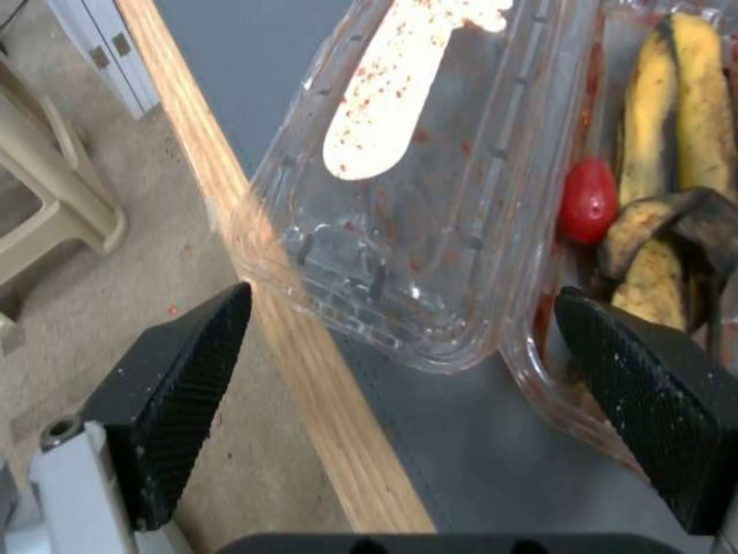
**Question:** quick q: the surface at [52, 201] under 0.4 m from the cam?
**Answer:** No.

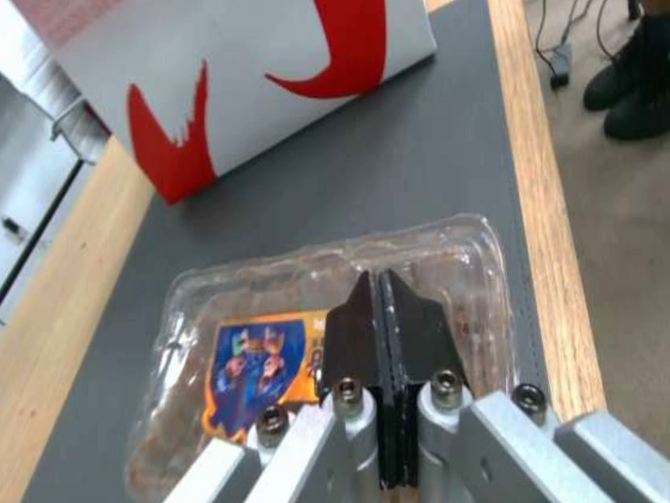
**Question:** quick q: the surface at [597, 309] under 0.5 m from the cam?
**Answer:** No.

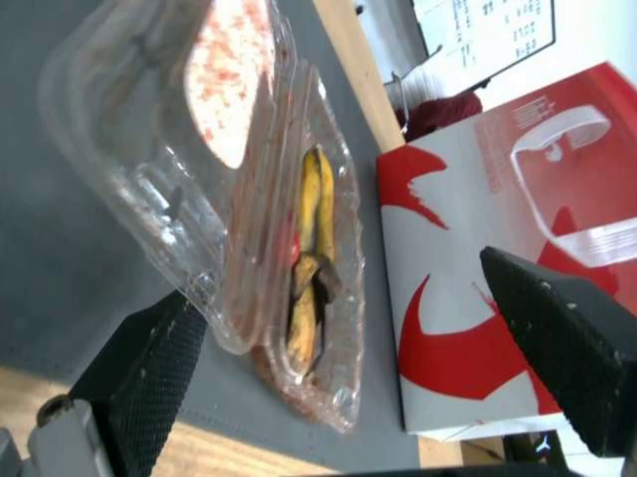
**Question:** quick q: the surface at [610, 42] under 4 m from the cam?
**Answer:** Yes.

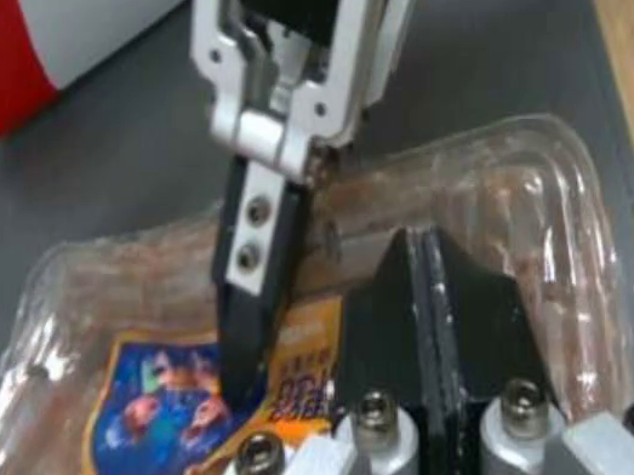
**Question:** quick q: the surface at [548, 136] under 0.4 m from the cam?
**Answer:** Yes.

